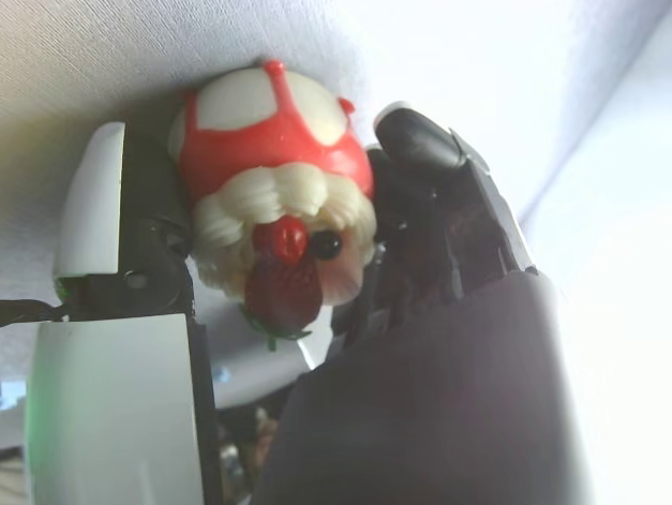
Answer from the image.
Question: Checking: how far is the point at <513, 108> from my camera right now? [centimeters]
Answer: About 19.1 cm

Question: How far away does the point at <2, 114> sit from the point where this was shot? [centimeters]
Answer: About 9.6 cm

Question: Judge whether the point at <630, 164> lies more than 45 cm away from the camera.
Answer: No

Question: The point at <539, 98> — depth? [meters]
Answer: About 0.192 m

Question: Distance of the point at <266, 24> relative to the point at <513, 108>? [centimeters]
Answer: About 14.7 cm

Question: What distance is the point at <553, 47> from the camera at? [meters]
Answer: About 0.160 m

